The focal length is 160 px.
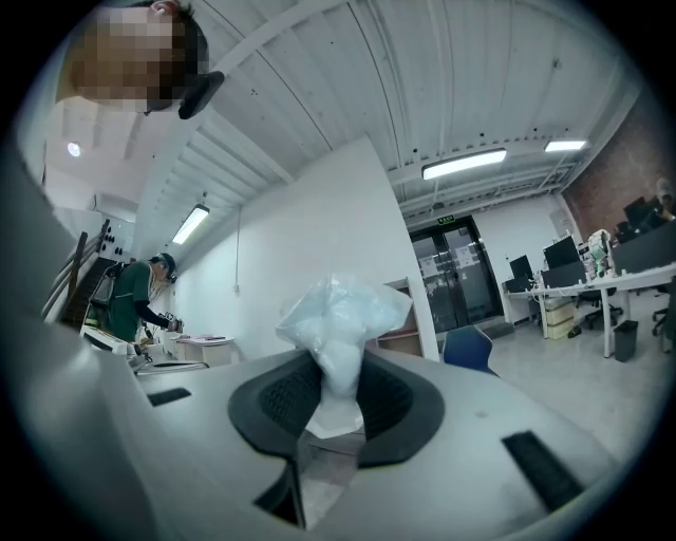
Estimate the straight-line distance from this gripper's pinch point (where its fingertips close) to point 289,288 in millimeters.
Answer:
1330

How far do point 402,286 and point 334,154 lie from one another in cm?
150.0

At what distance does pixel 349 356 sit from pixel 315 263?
1.23 metres

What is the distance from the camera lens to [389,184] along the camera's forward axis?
117.5cm

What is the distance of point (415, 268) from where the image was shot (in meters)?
0.98

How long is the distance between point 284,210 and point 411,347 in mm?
1675

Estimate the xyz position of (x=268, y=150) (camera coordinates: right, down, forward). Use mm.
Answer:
(-774, -1221, 1388)

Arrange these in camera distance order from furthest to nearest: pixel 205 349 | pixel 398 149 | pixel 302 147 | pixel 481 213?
pixel 481 213 > pixel 398 149 > pixel 302 147 > pixel 205 349

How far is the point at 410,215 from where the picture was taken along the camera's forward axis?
315.6 cm

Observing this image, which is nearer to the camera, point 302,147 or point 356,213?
point 356,213

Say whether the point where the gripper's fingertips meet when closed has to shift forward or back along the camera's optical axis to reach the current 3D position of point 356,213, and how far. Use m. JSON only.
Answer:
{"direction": "forward", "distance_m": 1.124}

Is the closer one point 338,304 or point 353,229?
point 338,304

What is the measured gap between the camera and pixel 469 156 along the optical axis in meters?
1.25

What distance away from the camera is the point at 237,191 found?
5.956 feet

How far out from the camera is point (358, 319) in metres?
0.09

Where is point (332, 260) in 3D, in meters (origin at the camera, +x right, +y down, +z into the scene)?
(-0.071, -0.033, 1.234)

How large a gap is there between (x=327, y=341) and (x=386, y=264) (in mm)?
1033

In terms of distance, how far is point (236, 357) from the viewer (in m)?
1.51

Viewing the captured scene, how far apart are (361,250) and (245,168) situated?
170.1 cm

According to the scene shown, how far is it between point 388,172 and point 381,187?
1039mm

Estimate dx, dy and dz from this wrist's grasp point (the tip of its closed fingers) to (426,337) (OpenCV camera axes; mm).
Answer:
(536, 402, 759)

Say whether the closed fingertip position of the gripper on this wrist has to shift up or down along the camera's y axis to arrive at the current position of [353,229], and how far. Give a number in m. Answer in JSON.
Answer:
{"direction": "up", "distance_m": 0.325}

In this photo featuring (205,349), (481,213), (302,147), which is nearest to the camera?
(205,349)

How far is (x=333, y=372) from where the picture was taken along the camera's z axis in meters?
0.08

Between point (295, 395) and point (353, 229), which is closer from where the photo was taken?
point (295, 395)

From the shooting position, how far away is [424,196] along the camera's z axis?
235.5 centimetres

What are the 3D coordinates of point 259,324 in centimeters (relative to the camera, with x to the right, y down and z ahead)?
(-82.5, 60.8, 143.3)
